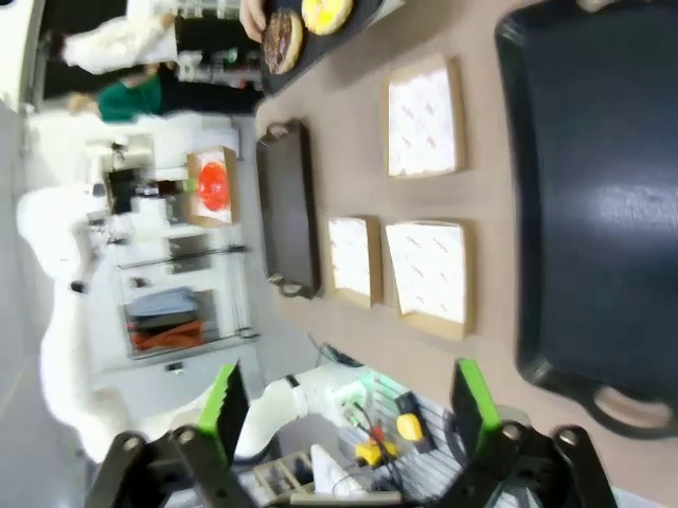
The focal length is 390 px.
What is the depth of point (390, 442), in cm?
92.2
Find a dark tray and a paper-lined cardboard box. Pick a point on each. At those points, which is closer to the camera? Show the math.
Dark tray: pixel (283, 150), depth ≈ 87.1 cm
Paper-lined cardboard box: pixel (356, 280), depth ≈ 66.2 cm
Compare the depths: 66.2 < 87.1
Closer: paper-lined cardboard box
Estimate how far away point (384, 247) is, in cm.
60.2
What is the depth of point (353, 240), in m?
0.642
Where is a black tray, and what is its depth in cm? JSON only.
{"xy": [589, 78], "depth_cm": 27.2}
